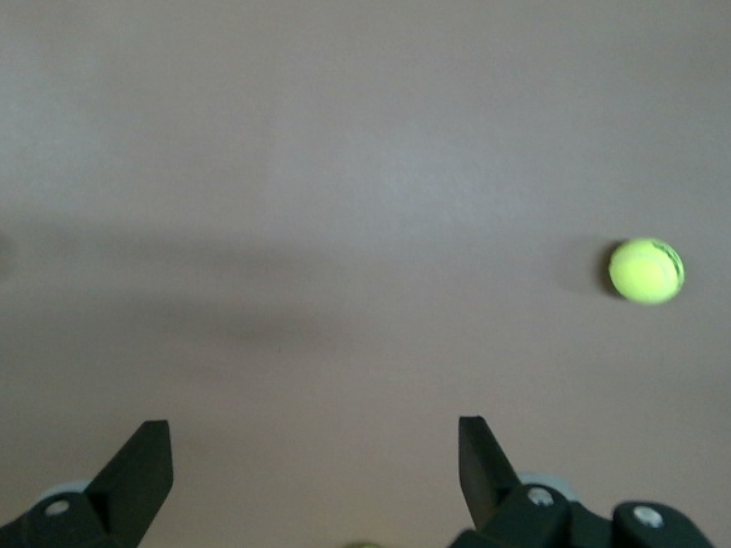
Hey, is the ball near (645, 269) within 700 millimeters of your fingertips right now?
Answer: Yes.
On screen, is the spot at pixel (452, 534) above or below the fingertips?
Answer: Below.
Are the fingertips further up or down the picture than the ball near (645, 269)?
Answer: Down.
